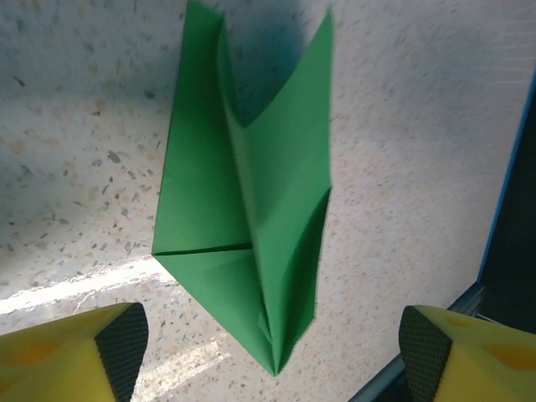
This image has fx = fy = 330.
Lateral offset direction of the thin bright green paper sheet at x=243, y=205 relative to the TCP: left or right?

left

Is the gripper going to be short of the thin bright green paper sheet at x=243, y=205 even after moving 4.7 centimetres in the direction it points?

Yes

